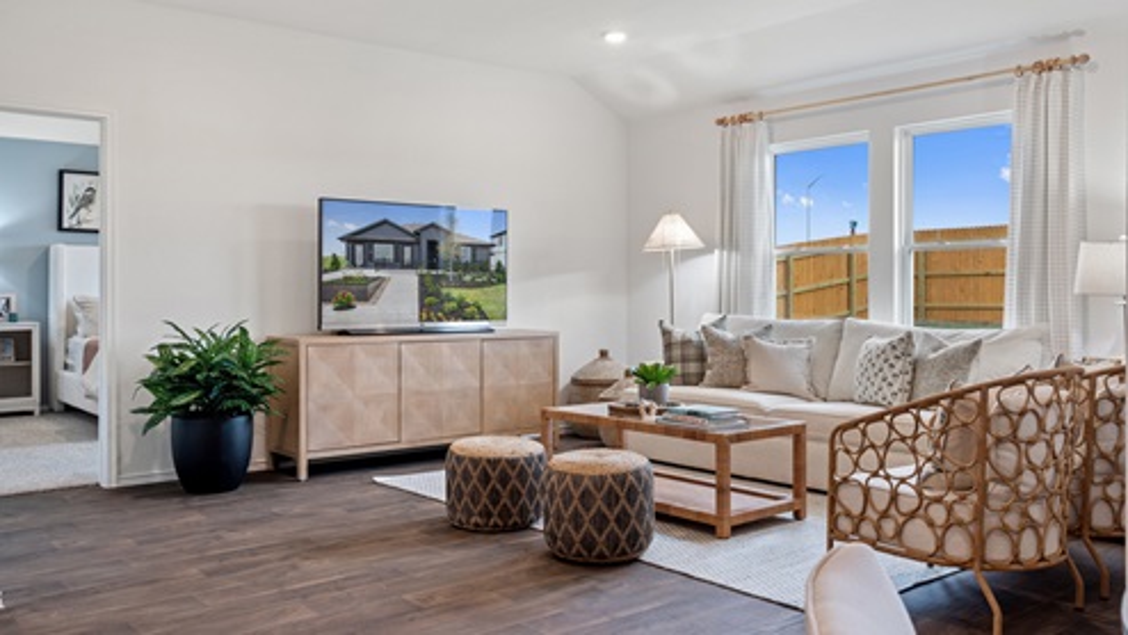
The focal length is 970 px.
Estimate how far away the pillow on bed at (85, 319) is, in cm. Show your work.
Opposite edges: (85, 295), (85, 338)
True size ≈ 36.6 cm
Size in the image = 338 − 295 = 43 px
Depth = focal length × true size ÷ size in the image = 970 × 36.6 ÷ 43 = 825.6 cm
